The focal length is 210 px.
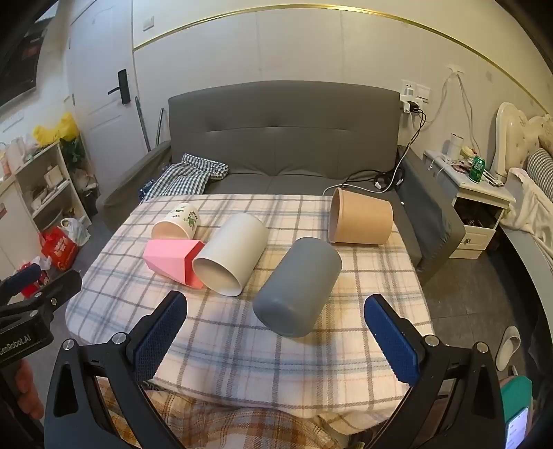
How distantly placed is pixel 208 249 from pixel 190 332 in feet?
0.35

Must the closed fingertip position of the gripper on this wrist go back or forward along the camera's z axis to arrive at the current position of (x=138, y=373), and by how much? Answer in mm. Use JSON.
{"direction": "back", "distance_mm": 80}

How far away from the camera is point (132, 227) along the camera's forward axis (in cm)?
39.4

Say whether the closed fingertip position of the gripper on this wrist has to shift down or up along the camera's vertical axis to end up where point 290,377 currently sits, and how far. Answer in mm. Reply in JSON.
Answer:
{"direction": "down", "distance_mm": 115}

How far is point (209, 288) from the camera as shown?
10.95 inches

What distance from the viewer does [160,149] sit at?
38.38 inches

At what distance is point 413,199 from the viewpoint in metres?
0.70

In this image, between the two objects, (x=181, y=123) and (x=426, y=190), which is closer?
(x=426, y=190)

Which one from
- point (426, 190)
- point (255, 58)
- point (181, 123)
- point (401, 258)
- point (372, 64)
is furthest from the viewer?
point (181, 123)

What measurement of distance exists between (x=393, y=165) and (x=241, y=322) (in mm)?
940

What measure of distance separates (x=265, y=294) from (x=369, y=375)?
0.484 ft

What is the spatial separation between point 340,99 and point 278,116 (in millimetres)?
286

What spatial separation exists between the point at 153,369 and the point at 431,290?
3.526 ft

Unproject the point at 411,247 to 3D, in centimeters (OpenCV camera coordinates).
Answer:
(44.6, 5.3, 60.8)

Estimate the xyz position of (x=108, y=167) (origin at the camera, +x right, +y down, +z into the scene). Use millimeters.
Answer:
(-1423, -543, 1319)

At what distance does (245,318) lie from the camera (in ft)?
0.80

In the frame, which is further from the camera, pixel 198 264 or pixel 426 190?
pixel 426 190

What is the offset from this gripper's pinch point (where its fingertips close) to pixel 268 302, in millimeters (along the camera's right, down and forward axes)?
(-9, 31, 69)

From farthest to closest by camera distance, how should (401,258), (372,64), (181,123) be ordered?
(181,123) > (372,64) > (401,258)

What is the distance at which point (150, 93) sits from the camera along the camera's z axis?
910mm

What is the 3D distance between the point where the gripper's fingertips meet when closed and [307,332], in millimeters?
97

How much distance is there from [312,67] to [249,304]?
1.00m

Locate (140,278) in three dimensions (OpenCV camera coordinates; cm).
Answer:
(-22.1, 7.5, 29.0)

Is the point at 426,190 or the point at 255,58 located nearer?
the point at 426,190

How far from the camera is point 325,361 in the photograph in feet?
0.64

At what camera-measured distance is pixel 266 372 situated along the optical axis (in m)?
0.19

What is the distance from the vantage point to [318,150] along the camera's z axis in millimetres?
887
